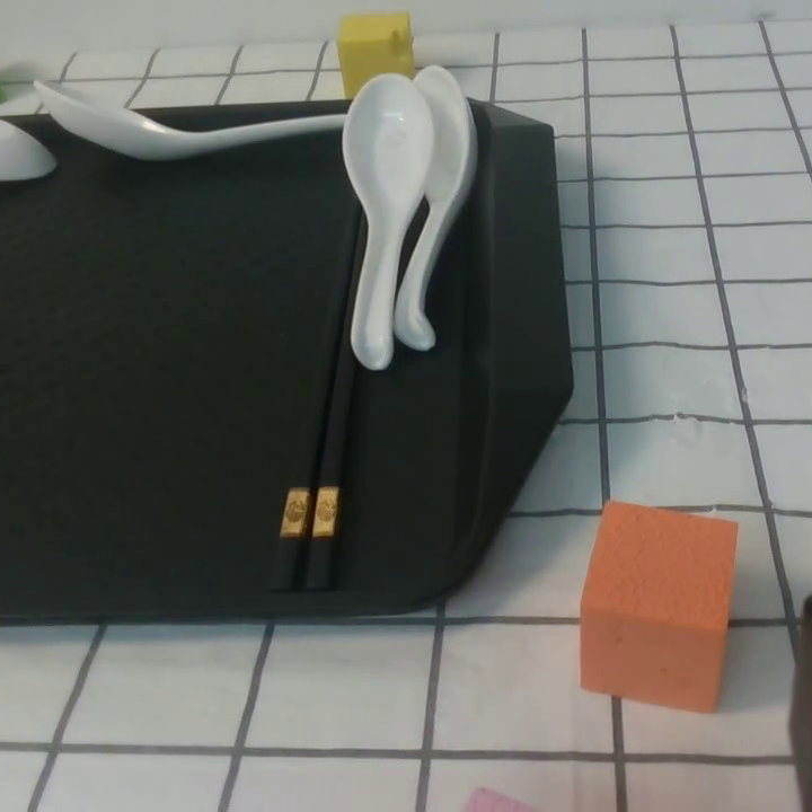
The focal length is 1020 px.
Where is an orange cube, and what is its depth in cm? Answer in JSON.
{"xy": [658, 603], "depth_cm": 24.3}
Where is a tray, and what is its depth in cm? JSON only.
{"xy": [20, 373], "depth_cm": 37.9}
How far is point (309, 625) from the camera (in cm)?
28.8
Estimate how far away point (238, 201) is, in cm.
45.9
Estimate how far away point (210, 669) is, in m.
0.280
